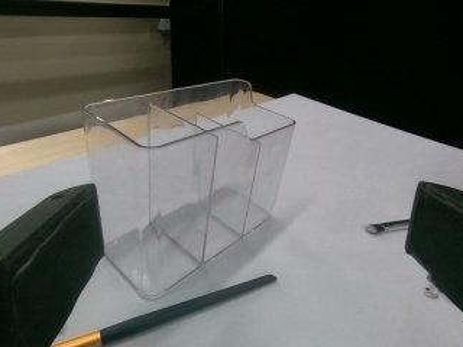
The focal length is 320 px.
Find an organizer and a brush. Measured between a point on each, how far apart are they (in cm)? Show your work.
Organizer: at (193, 180), depth ~ 16.1 cm
Brush: at (193, 307), depth ~ 18.1 cm
Difference in the image plane ~ 7.4 cm
Depth difference = 18.1 - 16.1 = 2.0 cm
Total distance = sqrt(difference in the image plane**2 + depth difference**2) = sqrt(7.4**2 + 2.0**2) = 7.7 cm
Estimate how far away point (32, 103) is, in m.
1.30
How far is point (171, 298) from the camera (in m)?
0.19
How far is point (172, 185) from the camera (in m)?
0.15
